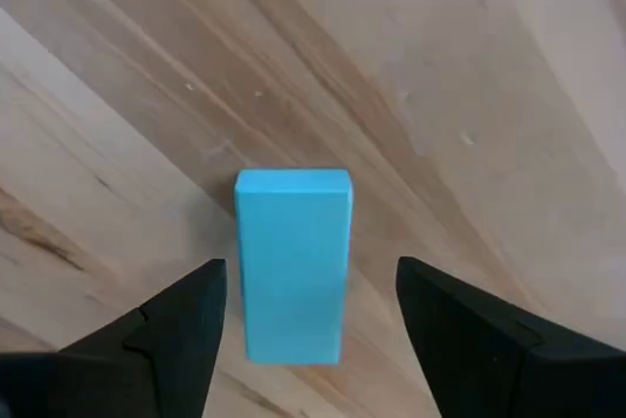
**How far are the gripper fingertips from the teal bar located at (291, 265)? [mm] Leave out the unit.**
10

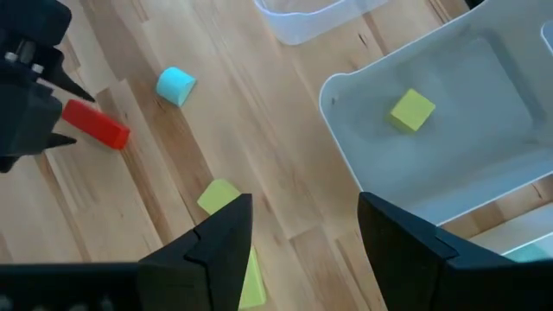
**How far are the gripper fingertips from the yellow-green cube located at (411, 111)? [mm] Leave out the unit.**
199

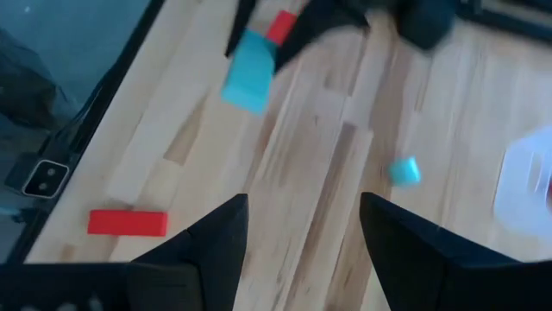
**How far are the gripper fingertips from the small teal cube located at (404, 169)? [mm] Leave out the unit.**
292

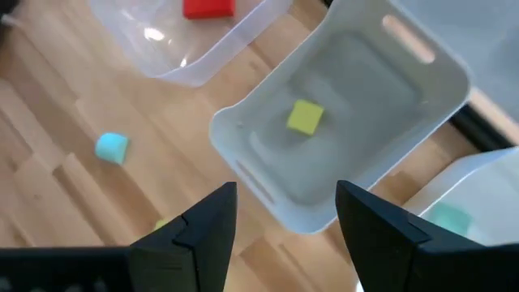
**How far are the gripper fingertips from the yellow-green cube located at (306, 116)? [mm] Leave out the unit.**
179

